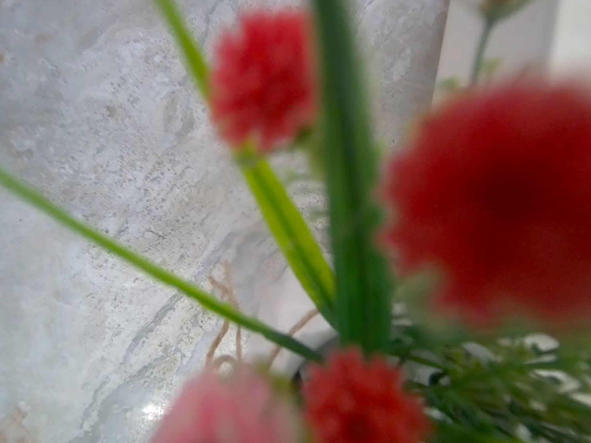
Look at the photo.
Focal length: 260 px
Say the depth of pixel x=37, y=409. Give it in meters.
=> Close to 0.127 meters.
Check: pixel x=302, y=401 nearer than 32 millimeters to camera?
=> No.
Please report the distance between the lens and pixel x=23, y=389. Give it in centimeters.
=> 12.6 centimeters, roughly.
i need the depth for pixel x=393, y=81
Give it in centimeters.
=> Roughly 17.1 centimeters from the viewpoint.
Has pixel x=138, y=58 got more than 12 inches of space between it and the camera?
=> No.
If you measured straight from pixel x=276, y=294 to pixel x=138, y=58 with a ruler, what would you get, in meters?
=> My estimate is 0.148 meters.
